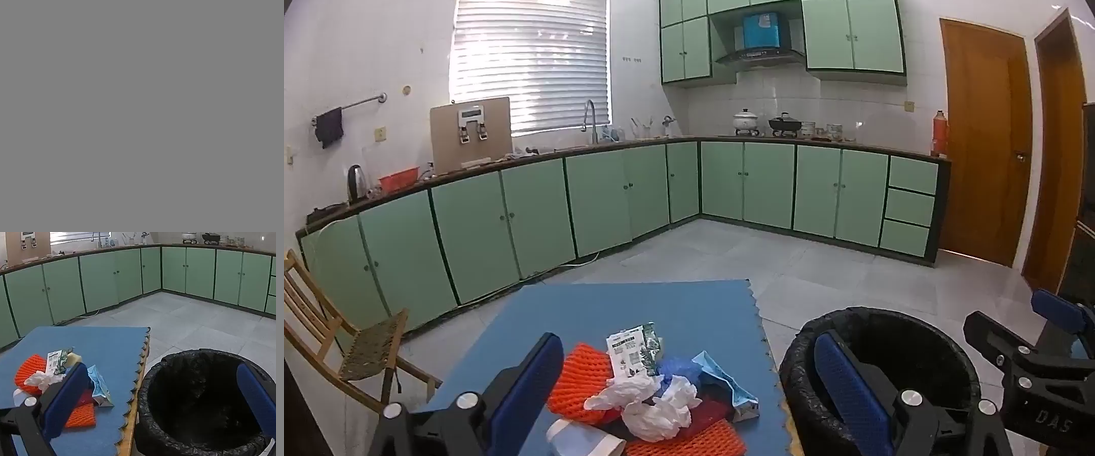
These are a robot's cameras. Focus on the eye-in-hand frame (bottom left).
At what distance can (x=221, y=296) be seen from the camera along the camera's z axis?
6.617 ft

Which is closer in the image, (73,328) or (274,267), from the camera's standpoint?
(73,328)

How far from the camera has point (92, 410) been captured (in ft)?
1.16

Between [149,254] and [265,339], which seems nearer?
[265,339]

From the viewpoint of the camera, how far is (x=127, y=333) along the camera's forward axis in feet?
2.19

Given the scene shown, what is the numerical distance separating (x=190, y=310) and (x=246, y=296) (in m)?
0.71

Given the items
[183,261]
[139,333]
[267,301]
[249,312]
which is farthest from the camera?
[183,261]

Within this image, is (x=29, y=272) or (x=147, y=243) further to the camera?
(x=147, y=243)

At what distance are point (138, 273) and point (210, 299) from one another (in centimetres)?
102.9

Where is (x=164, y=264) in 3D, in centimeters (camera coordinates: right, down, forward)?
(37.6, -117.7, 246.2)

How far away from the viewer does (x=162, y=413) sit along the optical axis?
1.544ft

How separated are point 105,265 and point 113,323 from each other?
0.69 meters

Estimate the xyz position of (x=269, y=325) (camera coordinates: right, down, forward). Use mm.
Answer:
(1352, -137, 1502)

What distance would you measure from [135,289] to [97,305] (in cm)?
59.9

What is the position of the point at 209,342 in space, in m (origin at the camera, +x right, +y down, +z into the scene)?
(0.594, 0.001, 1.425)

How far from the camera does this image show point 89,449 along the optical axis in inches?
11.43

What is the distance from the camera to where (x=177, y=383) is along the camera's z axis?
1.581 ft

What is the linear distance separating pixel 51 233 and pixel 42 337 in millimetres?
1826

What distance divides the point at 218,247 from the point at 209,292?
61.0cm

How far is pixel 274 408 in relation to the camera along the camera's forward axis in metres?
0.06

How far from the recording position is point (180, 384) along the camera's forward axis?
0.49 m

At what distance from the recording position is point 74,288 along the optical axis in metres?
1.82

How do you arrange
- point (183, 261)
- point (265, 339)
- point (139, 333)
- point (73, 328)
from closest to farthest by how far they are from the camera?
1. point (139, 333)
2. point (73, 328)
3. point (265, 339)
4. point (183, 261)
